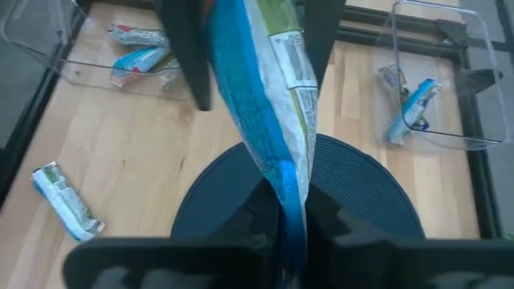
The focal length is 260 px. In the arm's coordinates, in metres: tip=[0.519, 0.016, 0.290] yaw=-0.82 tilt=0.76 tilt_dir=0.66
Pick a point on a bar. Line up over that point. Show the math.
Bar: at (265, 104)
Going straight down, the gripper lands at: (282, 187)
Offset right in the picture ~ -0.011 m
Offset up in the picture ~ 0.021 m
Picture right, in the arm's axes = (cos(yaw), sin(yaw)) = (cos(-0.82), sin(-0.82)) = (0.682, -0.731)
Picture up, in the arm's axes = (-sin(yaw), cos(yaw)) = (0.731, 0.682)
Move = offset right * picture right + offset up * picture up = -0.011 * (0.682, -0.731) + 0.021 * (0.731, 0.682) = (0.008, 0.022) m
Target = tip + move = (0.519, 0.016) + (0.008, 0.022) = (0.527, 0.038) m
Distance to move = sqrt(0.008**2 + 0.022**2) = 0.023 m
Lined up to begin with (within 0.02 m)? 0.023 >= 0.02, so no
